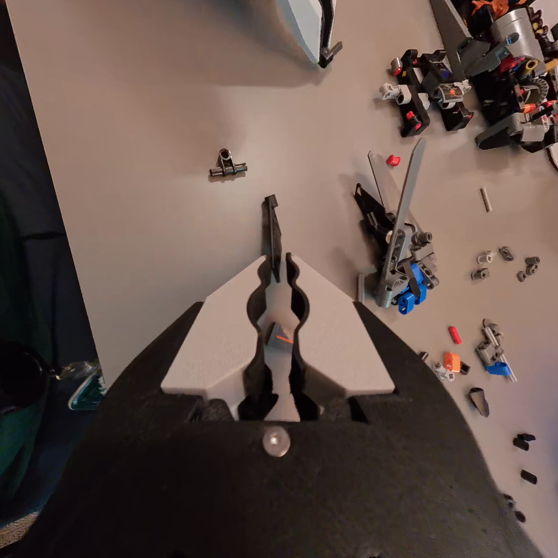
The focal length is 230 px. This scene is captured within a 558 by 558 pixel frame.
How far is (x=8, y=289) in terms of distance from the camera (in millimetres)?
118

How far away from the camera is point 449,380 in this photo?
18.4cm

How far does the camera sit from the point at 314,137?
0.577 ft

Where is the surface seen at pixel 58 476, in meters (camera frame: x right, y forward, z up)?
(-0.155, 0.165, -0.139)

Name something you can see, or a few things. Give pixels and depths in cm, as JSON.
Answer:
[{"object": "black T-shaped connector", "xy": [227, 167], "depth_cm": 14.7}, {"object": "winged grey-and-blue assembly", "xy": [398, 256], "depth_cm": 14.7}]

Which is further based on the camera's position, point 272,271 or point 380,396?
point 272,271

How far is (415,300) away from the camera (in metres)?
0.178

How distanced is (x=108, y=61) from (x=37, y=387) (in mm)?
187

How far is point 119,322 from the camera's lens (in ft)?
0.419

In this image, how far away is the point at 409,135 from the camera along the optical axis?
200 millimetres

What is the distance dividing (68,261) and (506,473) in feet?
1.205

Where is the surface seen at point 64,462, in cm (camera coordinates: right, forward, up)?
(-15.0, 16.3, -12.8)

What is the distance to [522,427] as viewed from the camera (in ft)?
0.700

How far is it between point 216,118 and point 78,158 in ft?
0.272

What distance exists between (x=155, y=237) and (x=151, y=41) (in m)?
0.124

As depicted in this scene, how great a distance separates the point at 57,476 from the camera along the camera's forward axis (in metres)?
0.164

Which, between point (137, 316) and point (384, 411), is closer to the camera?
point (384, 411)
